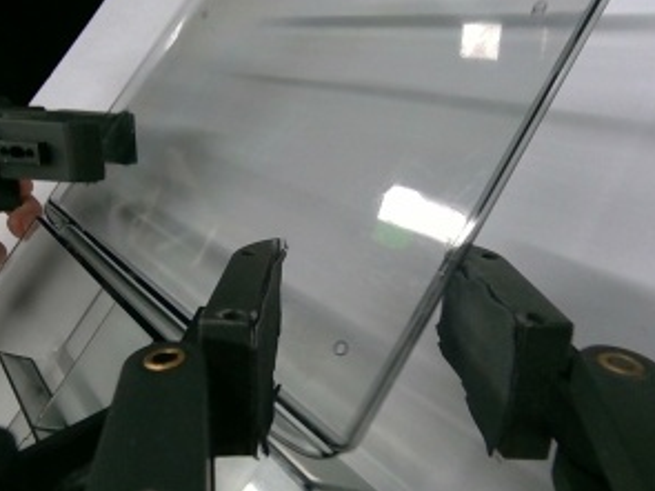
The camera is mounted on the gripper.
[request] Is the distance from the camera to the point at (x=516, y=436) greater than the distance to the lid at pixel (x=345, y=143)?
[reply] nope
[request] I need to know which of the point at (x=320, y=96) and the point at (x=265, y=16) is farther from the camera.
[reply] the point at (x=265, y=16)
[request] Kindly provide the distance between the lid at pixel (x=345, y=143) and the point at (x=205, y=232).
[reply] 7.4 centimeters
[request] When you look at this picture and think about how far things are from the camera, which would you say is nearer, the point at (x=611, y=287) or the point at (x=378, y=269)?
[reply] the point at (x=611, y=287)
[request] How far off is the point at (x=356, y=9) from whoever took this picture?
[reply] 23.0 centimeters
